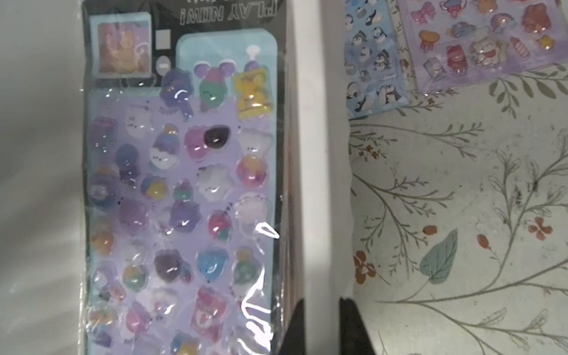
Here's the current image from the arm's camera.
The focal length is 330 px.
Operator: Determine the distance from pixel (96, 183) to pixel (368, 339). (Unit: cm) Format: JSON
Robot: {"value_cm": 11.9}
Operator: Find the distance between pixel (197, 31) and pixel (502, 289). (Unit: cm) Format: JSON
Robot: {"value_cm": 20.6}
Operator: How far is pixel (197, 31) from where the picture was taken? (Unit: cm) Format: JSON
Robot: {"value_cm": 11.5}
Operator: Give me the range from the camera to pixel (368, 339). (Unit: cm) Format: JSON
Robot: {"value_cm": 6.7}
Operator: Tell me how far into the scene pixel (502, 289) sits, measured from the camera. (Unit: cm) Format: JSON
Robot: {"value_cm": 19.0}
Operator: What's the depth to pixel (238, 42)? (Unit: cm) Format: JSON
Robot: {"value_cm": 10.8}
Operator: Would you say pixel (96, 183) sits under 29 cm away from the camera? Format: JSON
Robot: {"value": true}
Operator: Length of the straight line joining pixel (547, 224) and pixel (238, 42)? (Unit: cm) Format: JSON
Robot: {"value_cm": 19.9}
